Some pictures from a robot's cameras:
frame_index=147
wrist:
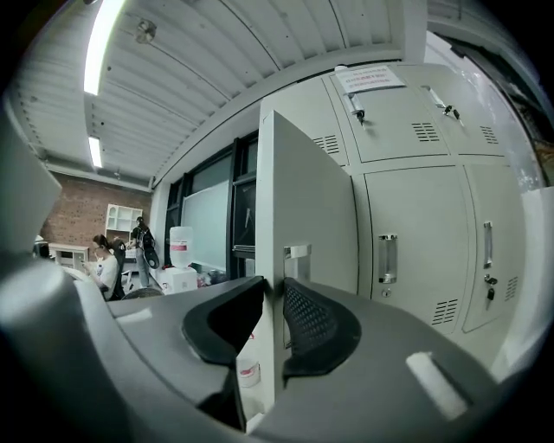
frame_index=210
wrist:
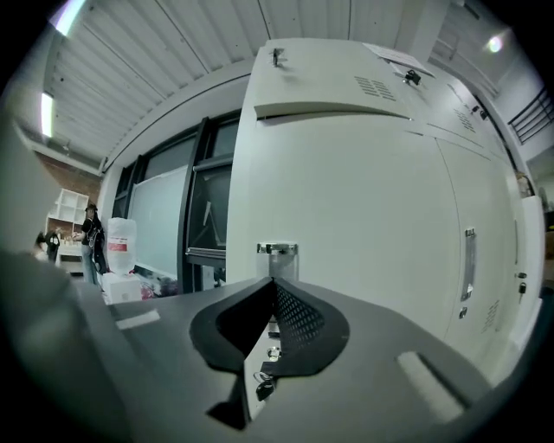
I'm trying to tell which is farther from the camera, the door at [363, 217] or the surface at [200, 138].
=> I'd go with the surface at [200, 138].
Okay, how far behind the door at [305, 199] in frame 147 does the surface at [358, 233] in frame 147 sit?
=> The surface at [358, 233] in frame 147 sits 0.13 m further back.
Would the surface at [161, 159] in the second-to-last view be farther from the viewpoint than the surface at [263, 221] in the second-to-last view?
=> yes
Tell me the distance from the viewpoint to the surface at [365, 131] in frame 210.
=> 0.13 m.
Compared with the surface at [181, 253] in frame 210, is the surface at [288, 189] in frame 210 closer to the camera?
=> yes
